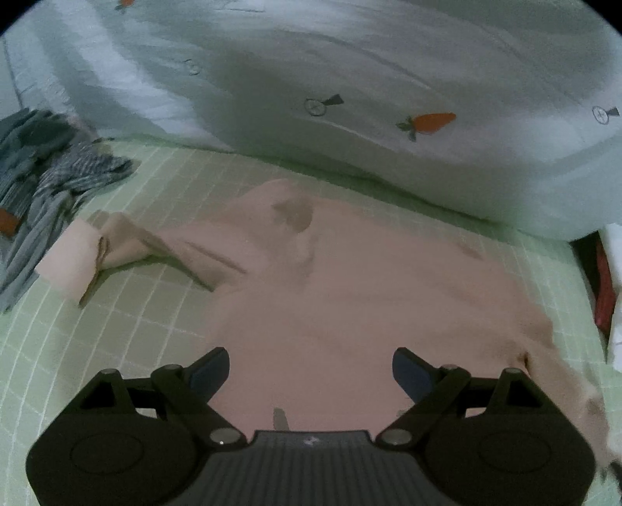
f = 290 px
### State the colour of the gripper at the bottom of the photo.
black

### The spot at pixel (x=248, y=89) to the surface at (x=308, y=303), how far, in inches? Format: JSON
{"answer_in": 11.3}

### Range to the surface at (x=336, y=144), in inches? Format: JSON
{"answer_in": 14.4}

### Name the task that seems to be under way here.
folding a garment

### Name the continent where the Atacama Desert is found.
The Atacama Desert is in South America.

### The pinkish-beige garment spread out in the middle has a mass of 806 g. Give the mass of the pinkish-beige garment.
806 g

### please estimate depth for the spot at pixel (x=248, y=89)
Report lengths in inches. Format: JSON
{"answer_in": 12.6}

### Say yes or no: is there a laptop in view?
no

